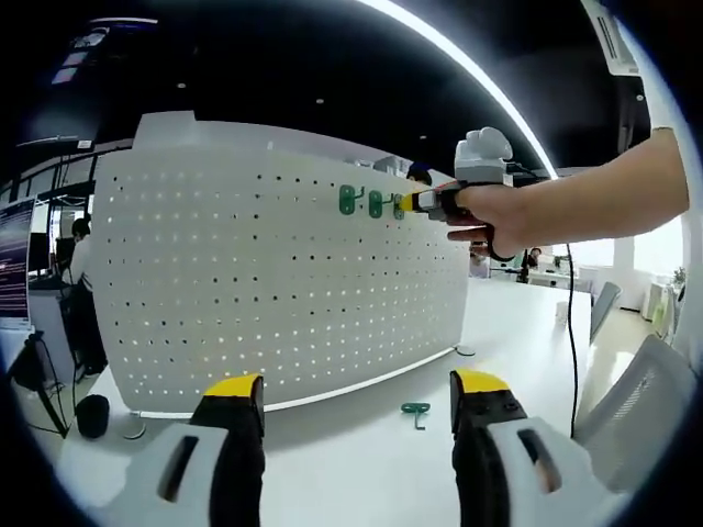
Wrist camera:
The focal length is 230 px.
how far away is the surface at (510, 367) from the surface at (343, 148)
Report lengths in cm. 329.5 centimetres.
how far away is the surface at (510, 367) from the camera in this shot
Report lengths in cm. 39.8 centimetres.
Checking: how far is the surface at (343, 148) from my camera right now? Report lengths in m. 3.019 metres.
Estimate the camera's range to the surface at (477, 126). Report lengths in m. 2.539 metres.
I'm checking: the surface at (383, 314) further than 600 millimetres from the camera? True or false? False.
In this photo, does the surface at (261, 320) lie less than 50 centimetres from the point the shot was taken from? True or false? True.
